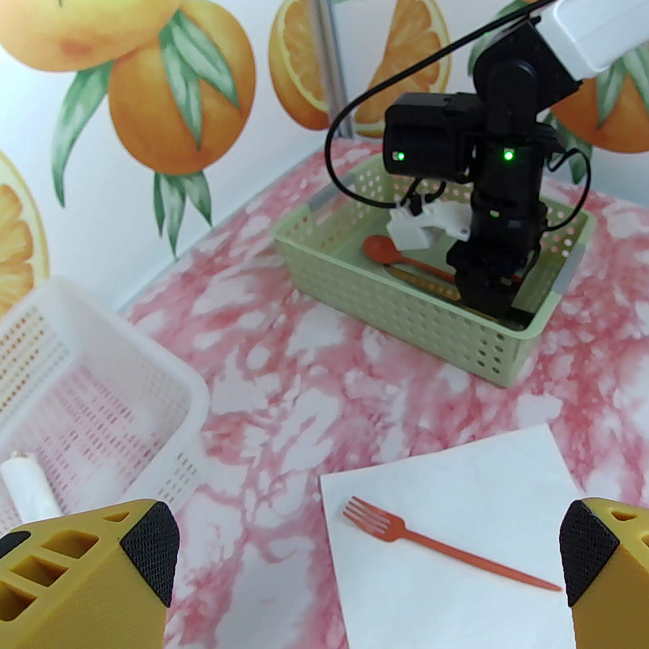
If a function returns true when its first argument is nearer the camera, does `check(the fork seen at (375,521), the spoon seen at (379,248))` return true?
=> yes
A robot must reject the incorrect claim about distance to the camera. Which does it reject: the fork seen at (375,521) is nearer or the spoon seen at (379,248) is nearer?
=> the spoon is nearer
